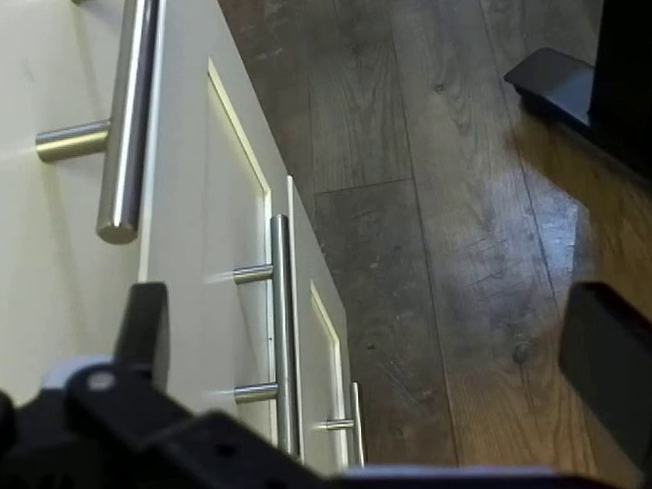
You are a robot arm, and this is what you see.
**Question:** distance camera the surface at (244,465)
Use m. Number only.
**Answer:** 0.088

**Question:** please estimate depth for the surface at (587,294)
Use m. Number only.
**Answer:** 0.159

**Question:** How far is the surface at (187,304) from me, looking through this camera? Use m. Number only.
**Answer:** 0.347

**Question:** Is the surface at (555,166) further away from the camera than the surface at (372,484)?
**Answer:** yes

